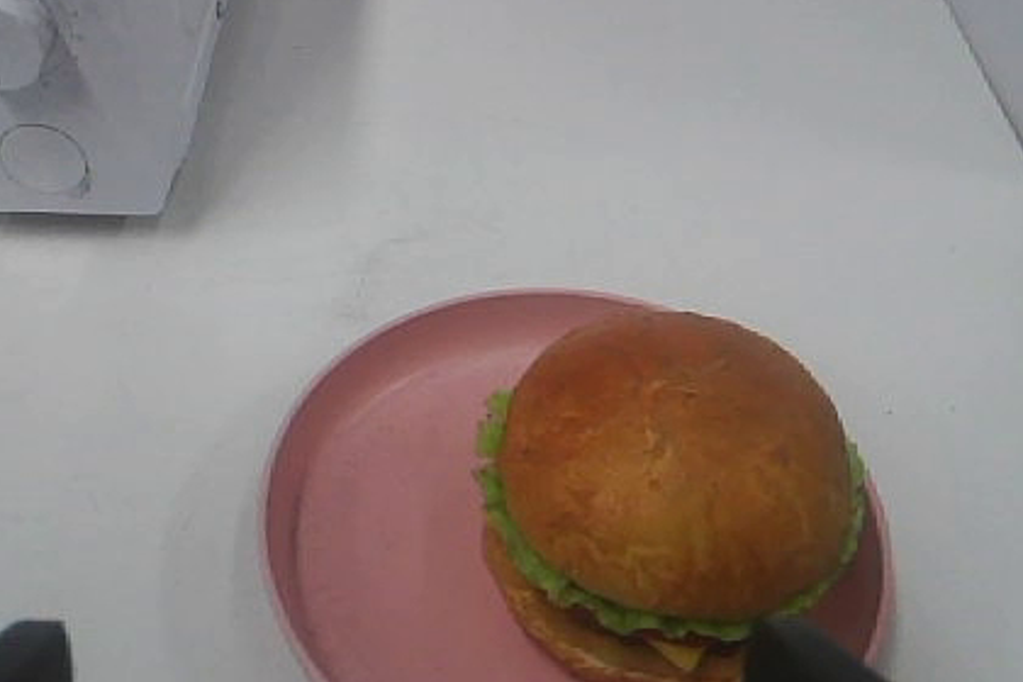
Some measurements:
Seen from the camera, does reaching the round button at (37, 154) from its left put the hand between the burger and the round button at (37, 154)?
No.
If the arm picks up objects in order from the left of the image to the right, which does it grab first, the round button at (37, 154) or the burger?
The round button.
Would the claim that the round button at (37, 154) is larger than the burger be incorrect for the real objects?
Yes.
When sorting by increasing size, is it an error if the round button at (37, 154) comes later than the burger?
Yes.
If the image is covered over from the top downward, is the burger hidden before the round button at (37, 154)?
No.
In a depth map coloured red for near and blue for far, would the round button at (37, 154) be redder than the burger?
No.
